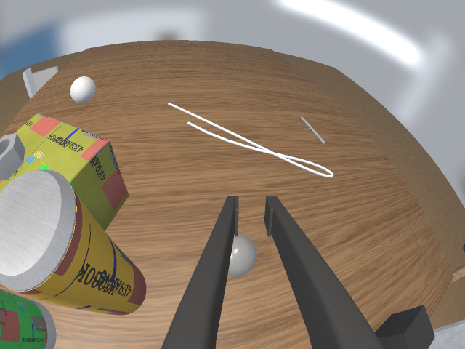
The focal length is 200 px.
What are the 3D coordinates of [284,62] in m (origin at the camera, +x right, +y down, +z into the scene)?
(0.207, -0.445, 0.690)

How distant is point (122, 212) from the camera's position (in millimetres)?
190

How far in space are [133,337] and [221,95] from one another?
1.368 ft

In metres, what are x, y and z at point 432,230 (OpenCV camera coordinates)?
(0.409, 0.115, 0.249)

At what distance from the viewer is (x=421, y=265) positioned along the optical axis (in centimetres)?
19.6

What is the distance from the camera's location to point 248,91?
42.7cm

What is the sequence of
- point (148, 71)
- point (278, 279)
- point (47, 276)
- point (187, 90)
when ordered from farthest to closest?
point (148, 71) → point (187, 90) → point (278, 279) → point (47, 276)

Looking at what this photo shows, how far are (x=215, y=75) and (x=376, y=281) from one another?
525 mm

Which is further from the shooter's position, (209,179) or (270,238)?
(209,179)

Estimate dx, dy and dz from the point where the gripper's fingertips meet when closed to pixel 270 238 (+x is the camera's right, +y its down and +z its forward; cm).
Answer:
(2.8, 4.6, 7.6)

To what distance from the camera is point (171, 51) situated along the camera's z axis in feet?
1.88

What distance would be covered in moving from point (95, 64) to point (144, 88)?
1.002ft

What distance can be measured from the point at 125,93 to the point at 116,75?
0.397 ft

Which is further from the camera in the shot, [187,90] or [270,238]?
[187,90]

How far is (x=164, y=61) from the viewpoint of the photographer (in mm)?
490

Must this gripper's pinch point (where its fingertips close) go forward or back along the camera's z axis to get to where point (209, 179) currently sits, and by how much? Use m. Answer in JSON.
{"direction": "forward", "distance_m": 0.113}

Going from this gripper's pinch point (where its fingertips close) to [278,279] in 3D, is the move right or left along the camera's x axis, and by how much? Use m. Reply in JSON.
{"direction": "right", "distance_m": 0.033}

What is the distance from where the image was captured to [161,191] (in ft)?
0.71

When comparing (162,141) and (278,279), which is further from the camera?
(162,141)

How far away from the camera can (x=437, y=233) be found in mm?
1248

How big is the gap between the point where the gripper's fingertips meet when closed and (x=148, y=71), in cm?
47.6

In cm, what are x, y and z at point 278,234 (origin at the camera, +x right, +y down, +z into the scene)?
(2.4, 3.1, 9.8)

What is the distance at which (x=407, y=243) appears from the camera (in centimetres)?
22.3

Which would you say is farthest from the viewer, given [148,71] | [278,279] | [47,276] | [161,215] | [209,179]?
[148,71]

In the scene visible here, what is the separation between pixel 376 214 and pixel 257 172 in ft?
0.67

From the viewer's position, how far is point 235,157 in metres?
0.27

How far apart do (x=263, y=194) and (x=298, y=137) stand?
15.4 cm
